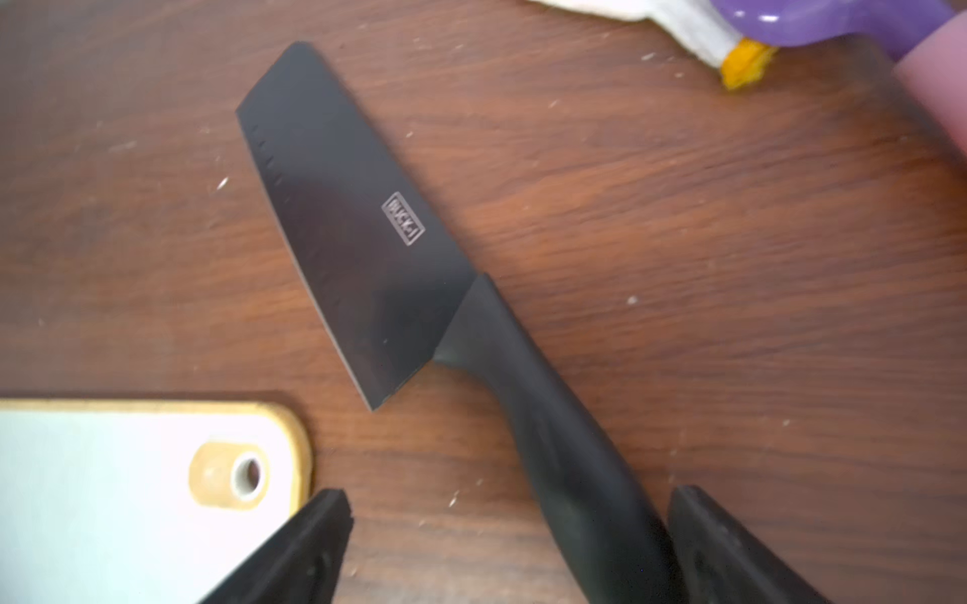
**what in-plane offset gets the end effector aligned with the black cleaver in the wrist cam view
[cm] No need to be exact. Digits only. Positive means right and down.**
[-4, -2]

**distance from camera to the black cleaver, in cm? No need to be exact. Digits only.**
14

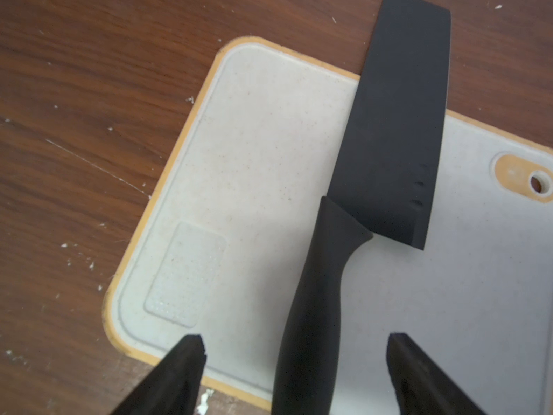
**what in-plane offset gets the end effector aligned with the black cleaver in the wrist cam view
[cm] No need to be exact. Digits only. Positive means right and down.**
[6, -2]

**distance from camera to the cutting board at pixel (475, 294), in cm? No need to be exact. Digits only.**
15

